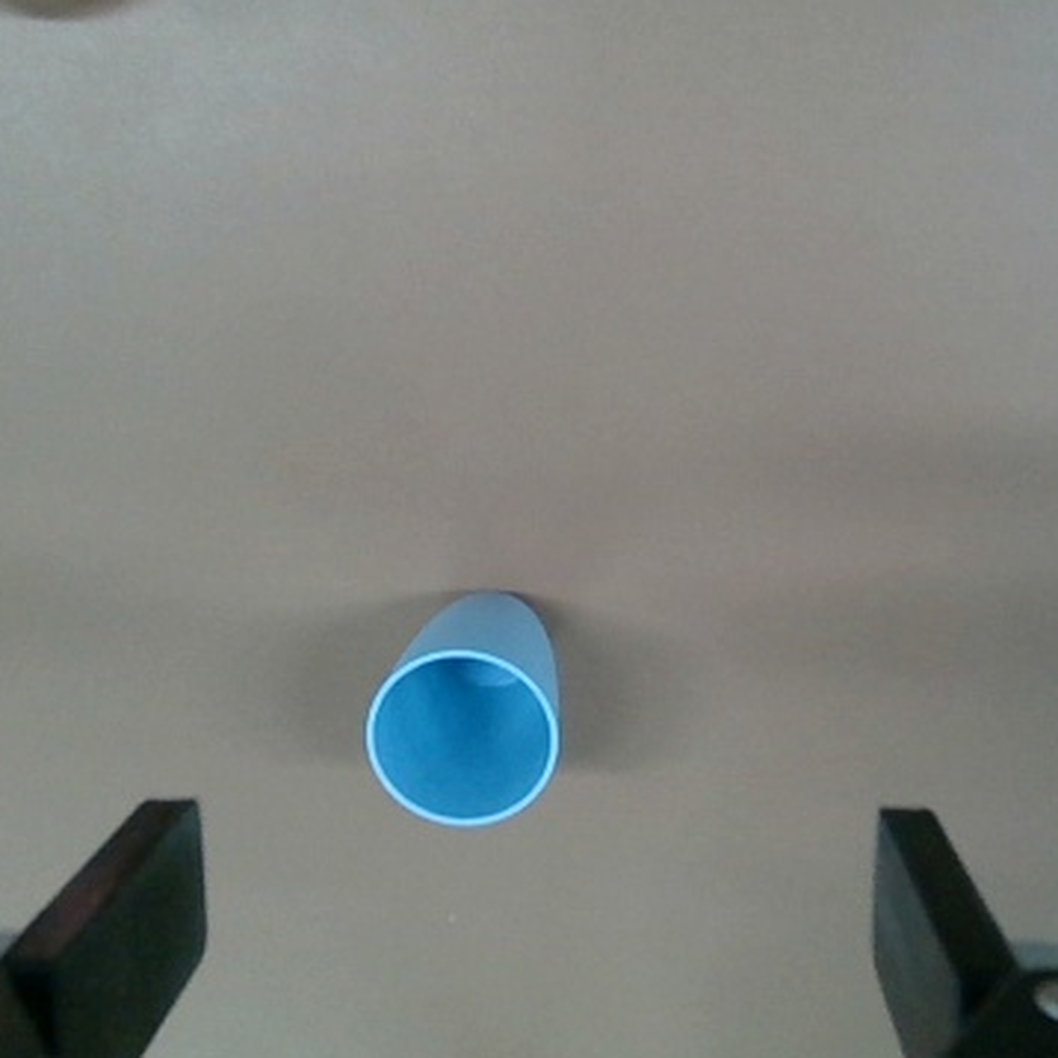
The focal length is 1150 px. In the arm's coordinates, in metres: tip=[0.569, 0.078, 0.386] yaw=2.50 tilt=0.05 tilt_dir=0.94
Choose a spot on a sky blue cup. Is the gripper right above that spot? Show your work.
Sky blue cup: pixel (465, 713)
Going straight down, the gripper lands at: (593, 407)
Gap right in the image: about -0.063 m
Gap up in the image: about -0.144 m
Image right, in the arm's axes = (cos(yaw), sin(yaw)) = (cos(2.50), sin(2.50)) = (-0.801, 0.598)
Image up, in the arm's axes = (-sin(yaw), cos(yaw)) = (-0.598, -0.801)
Move = gap right * image right + gap up * image up = -0.063 * (-0.801, 0.598) + (-0.144) * (-0.598, -0.801) = (0.137, 0.078) m
Target = tip + move = (0.569, 0.078) + (0.137, 0.078) = (0.706, 0.156) m
Distance to move = sqrt(0.137^2 + 0.078^2) = 0.158 m
Lined up (within 0.02 m)? 0.158 >= 0.02, so no
